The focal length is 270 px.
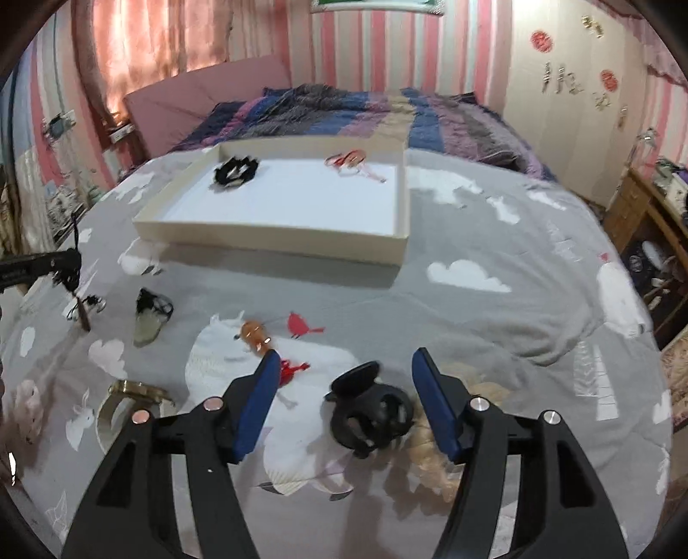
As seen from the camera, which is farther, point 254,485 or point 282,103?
point 282,103

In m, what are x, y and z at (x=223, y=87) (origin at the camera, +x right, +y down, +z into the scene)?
(-0.971, -1.558, 1.533)

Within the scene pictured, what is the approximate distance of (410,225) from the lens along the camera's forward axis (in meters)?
0.276

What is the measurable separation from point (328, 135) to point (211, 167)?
834 mm

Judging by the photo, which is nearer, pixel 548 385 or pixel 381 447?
pixel 381 447

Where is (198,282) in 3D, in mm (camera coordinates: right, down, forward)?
(-140, 0, 226)

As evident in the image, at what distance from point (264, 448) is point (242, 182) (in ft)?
1.097

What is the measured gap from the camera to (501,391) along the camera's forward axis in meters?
0.150

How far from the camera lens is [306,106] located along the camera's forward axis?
1.482 meters

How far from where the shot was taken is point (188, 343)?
18.4 centimetres

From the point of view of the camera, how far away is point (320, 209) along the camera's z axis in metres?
0.295

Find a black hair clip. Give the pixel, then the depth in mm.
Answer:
[369, 413], 123 mm

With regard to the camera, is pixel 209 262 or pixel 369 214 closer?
pixel 209 262

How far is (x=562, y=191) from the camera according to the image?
35.6cm

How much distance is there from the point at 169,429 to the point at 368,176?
0.354m

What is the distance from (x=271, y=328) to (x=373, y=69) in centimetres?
295.1

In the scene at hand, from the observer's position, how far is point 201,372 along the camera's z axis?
0.557 feet

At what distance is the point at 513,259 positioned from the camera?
9.40 inches
